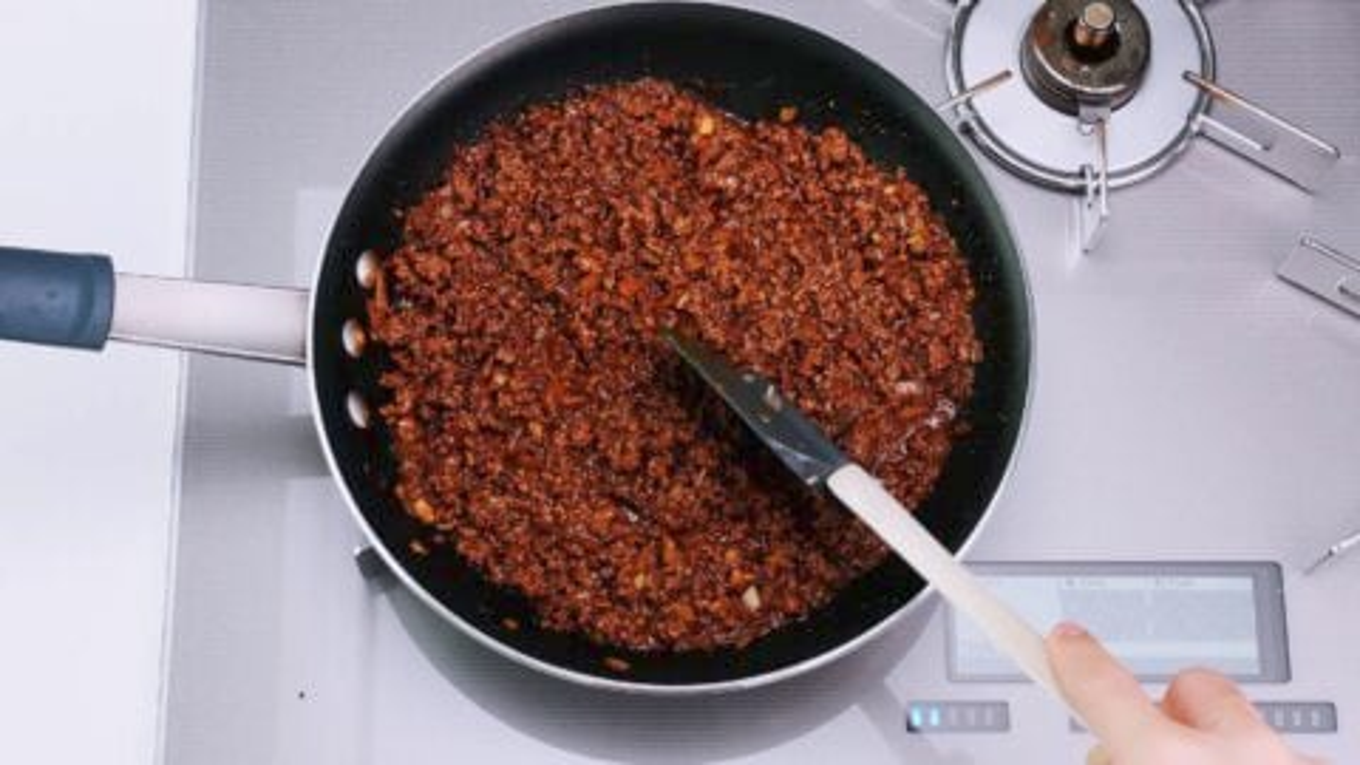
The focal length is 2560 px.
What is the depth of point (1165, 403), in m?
1.066
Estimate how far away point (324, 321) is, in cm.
99.1
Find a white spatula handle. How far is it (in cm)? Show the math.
Position in the image: (942, 570)
Edge pixels: (837, 471), (1061, 698)
Span in pixels = √((1061 - 837)² + (698 - 471)²) = 319 px
True span ≈ 11.1 cm
Distance = focal length × true span / span in pixels = 2560 × 11.1 / 319 = 89.1 cm
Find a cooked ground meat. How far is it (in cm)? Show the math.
Position in the image: (613, 398)
Edge pixels: (386, 409), (970, 307)
Span in pixels = √((970 - 386)² + (409 - 307)²) = 593 px
True span ≈ 23.4 cm
Distance = focal length × true span / span in pixels = 2560 × 23.4 / 593 = 101.0 cm
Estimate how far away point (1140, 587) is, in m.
1.048
